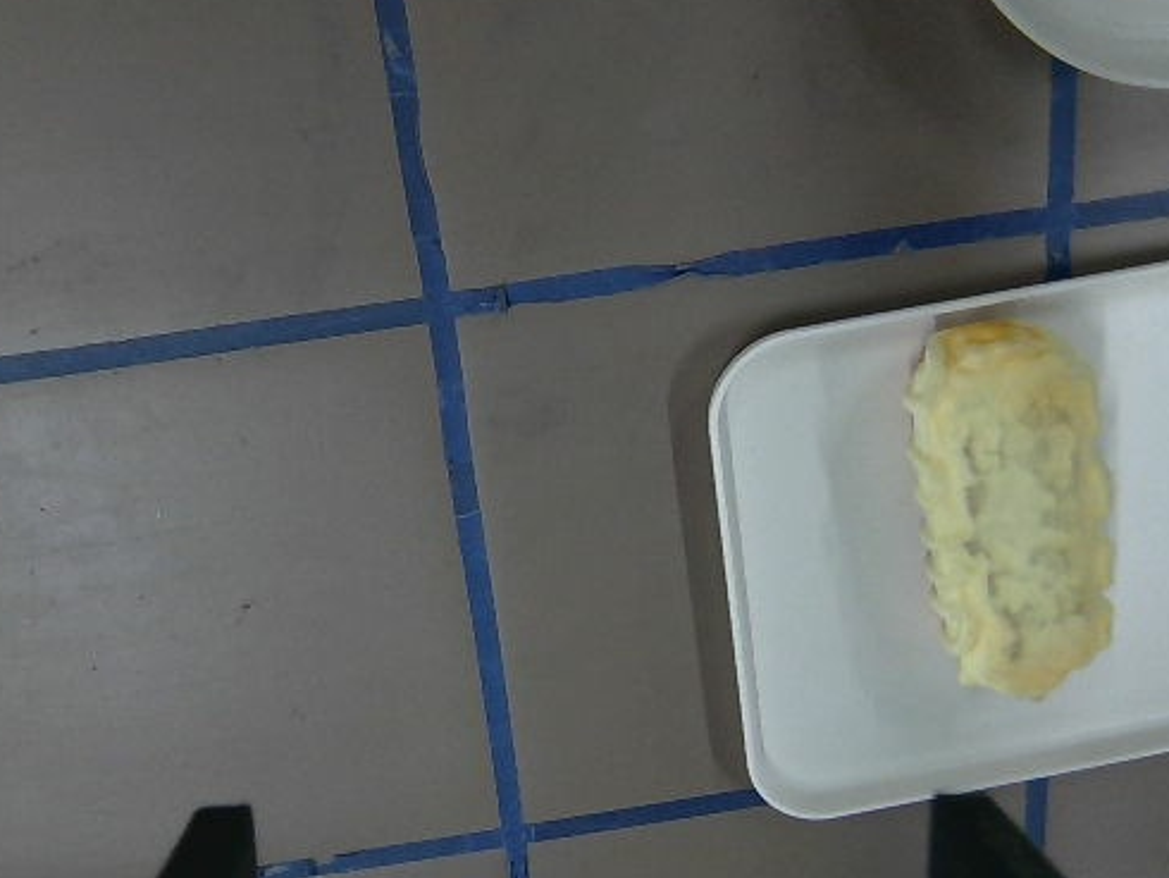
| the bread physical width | 6.8 centimetres |
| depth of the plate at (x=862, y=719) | 48.0 centimetres |
